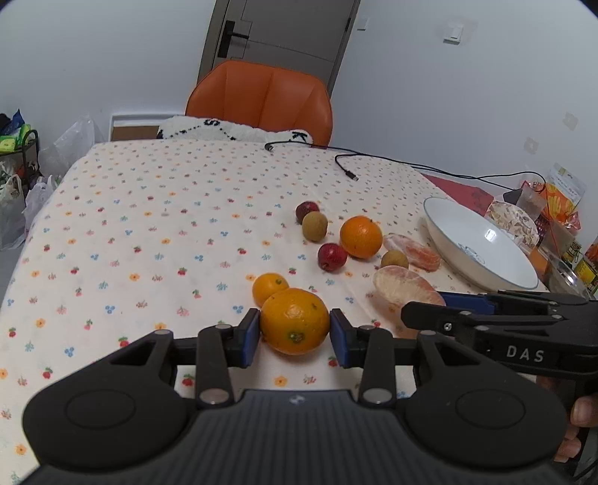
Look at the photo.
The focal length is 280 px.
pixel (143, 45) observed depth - 103 cm
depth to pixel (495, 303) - 17 cm
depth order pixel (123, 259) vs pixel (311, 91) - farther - pixel (311, 91)
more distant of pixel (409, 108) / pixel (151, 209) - pixel (409, 108)
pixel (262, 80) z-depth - 82 cm
